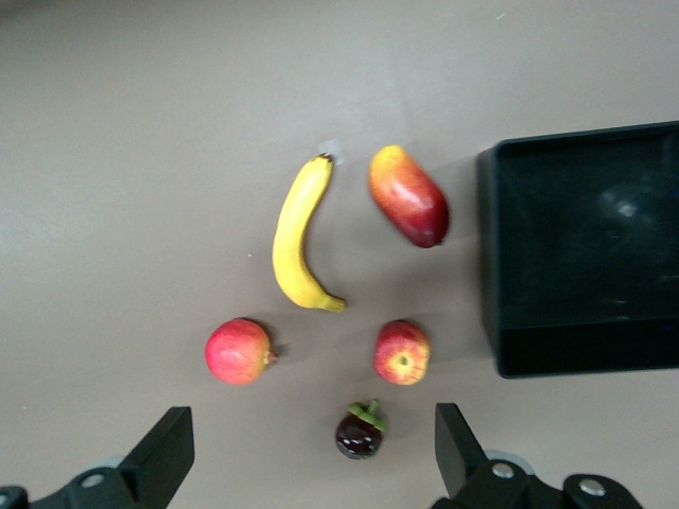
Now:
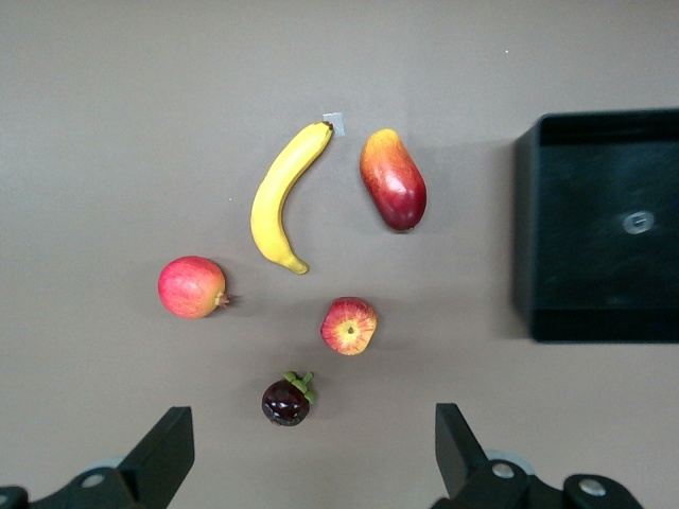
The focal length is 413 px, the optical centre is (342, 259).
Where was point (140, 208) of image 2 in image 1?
[166, 286]
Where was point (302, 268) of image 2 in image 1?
[339, 306]
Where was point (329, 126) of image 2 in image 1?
[327, 159]
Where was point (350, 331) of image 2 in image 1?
[404, 362]
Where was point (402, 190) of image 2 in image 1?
[421, 206]
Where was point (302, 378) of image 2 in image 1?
[368, 407]
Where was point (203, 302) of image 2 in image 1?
[253, 368]
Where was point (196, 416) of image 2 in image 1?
[277, 461]
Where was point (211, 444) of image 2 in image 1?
[298, 483]
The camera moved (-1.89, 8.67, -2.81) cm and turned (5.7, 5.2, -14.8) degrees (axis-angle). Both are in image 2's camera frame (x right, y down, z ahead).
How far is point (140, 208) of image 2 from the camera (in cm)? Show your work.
In image 1: (166, 286)
Lens distortion: small
Corrected for the turn = (166, 286) rotated by (-5.7, -5.2, 14.8) degrees = (112, 276)
Disparity in y = 276 − 208 = 68 px
Pixels from centre = 276 − 259 = 17 px
Depth = (focal length × move down − pixels from centre × move ahead) ÷ disparity = (413 × 8.67 − 17 × (-2.81)) ÷ 68 = (3580.71 − (-47.77)) ÷ 68 = 3628.48 ÷ 68 = 53.4 cm
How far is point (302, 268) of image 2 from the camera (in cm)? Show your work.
In image 1: (339, 306)
Lens distortion: small
Corrected for the turn = (339, 306) rotated by (-5.7, -5.2, 14.8) degrees = (284, 341)
Disparity in y = 341 − 268 = 73 px
Pixels from centre = 341 − 259 = 82 px
Depth = (focal length × move down − pixels from centre × move ahead) ÷ disparity = (413 × 8.67 − 82 × (-2.81)) ÷ 73 = (3580.71 − (-230.42)) ÷ 73 = 3811.13 ÷ 73 = 52.2 cm
